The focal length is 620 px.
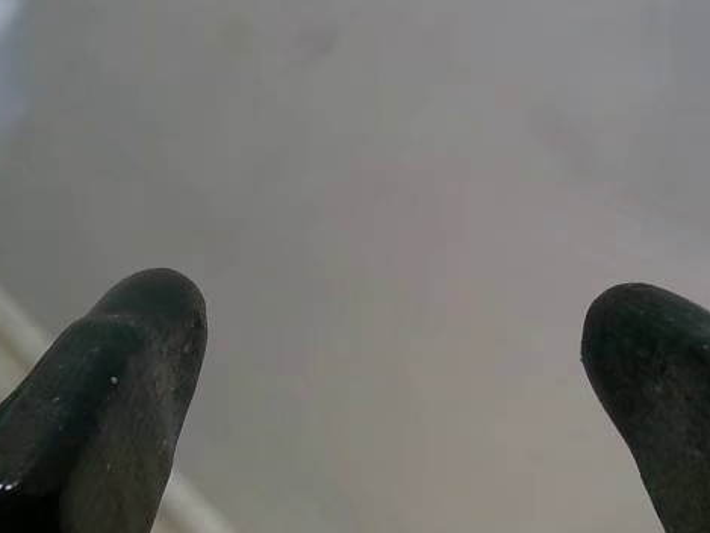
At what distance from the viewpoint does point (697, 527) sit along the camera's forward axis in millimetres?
75

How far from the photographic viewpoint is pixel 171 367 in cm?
8.7

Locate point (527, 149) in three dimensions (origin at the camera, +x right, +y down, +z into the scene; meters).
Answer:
(0.096, -0.065, 0.340)

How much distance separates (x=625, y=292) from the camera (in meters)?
0.096

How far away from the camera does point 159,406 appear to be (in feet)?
0.267

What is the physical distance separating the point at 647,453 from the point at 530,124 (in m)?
0.274

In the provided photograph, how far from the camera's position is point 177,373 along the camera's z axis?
90mm

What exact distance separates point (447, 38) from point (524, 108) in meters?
0.059

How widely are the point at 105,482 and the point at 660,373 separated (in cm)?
6.9

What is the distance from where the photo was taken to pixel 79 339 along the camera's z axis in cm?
7.3

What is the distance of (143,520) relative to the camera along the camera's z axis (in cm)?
7.8

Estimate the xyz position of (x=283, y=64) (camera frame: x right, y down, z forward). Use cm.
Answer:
(-4.8, -13.7, 41.4)

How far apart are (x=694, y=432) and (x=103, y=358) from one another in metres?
0.070

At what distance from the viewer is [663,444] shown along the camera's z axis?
81 mm

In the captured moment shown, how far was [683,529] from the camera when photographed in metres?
0.078

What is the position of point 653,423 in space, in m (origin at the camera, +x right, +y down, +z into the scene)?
(0.041, 0.021, 0.084)
